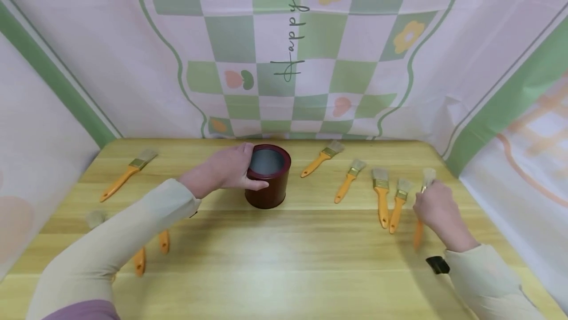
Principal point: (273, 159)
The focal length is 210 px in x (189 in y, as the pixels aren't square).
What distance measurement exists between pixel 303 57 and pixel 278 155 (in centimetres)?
23.0

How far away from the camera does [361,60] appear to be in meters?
0.436

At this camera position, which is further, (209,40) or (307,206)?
(307,206)

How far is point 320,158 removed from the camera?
2.005ft

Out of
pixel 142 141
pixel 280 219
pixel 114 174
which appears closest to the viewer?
pixel 280 219

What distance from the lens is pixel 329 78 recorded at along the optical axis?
0.475 metres

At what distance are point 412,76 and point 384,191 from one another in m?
0.304

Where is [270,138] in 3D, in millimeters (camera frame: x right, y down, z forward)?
(-9, -76, 688)

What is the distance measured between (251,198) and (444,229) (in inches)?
14.25

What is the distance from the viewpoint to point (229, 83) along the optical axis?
476mm

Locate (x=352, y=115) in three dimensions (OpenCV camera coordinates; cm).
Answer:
(20.9, -13.1, 56.0)

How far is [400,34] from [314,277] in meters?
0.530

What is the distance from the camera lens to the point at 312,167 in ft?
1.929

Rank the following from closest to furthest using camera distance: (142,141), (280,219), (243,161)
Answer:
(243,161)
(280,219)
(142,141)

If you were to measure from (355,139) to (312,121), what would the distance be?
0.171 m

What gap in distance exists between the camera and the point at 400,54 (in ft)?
1.410

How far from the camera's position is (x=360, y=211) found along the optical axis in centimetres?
50.0

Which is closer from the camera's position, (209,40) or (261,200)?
(209,40)

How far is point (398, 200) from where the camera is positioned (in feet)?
1.712

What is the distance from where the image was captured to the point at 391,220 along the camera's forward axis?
48.6 centimetres

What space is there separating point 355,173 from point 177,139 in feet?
1.782

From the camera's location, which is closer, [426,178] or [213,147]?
[426,178]

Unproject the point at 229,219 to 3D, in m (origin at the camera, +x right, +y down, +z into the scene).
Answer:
(-0.098, 0.147, 0.476)
